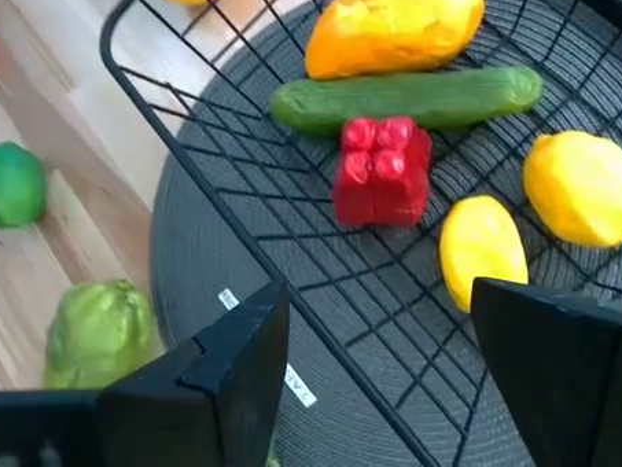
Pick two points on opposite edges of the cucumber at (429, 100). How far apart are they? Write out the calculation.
Actual size ≈ 16.6 cm
Opposite edges: (271, 110), (542, 93)
Apparent size = √((542 - 271)² + (110 - 93)²) = 272 px
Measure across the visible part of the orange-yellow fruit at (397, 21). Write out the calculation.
Actual size ≈ 10.5 cm
Opposite edges: (314, 30), (483, 13)
Apparent size = √((483 - 314)² + (30 - 13)²) = 170 px
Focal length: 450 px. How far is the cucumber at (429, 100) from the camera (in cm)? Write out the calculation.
Depth = focal length × actual size / apparent size = 450 × 16.6 / 272 = 27.5 cm
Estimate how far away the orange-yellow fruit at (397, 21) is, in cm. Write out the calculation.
Depth = focal length × actual size / apparent size = 450 × 10.5 / 170 = 27.8 cm
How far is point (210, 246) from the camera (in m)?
0.326
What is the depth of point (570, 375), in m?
0.069
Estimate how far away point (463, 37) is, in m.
0.272
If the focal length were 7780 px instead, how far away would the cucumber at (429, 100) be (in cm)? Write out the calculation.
Depth = focal length × actual size / apparent size = 7780 × 16.6 / 272 = 474.8 cm
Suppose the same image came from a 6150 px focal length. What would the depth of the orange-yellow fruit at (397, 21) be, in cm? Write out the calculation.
Depth = focal length × actual size / apparent size = 6150 × 10.5 / 170 = 379.9 cm
